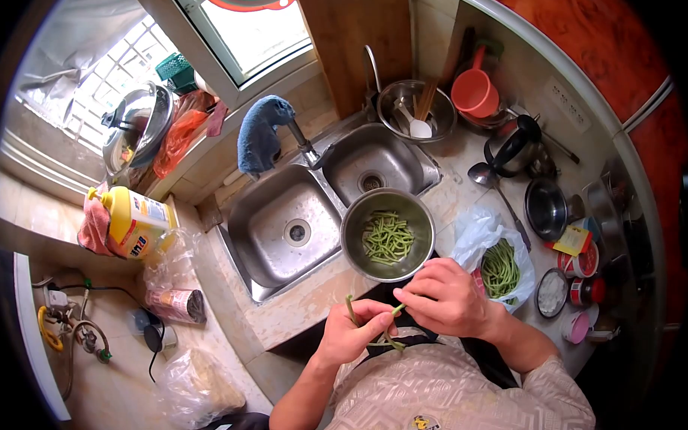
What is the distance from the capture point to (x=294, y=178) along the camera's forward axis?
817mm

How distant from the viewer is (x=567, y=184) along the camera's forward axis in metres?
0.445

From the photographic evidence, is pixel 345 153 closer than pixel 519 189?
No

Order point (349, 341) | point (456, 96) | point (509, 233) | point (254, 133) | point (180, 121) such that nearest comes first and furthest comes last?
point (349, 341) < point (254, 133) < point (509, 233) < point (180, 121) < point (456, 96)

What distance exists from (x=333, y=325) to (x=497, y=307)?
0.750 ft

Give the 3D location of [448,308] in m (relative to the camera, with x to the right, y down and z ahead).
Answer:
(0.122, 0.109, 0.234)

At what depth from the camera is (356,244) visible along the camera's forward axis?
605 mm

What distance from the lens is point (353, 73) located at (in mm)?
568

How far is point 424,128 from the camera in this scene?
24.48 inches

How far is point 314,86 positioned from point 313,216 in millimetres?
459

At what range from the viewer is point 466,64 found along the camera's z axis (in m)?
0.560

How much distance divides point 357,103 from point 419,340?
660 millimetres

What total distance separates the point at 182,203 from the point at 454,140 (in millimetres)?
953

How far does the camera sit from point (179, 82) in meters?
0.502

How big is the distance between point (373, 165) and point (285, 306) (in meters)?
0.577

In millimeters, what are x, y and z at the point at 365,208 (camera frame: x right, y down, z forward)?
(61, -18, 649)

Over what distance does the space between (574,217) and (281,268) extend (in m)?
1.022

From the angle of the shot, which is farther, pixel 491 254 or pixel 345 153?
pixel 345 153

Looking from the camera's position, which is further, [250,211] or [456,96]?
[250,211]

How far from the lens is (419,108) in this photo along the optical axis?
648mm

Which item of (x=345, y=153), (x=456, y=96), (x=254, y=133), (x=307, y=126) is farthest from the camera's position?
(x=345, y=153)

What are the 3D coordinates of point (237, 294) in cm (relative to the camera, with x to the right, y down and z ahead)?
(-33.7, 24.9, 64.6)

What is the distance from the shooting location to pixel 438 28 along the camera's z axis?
452 mm
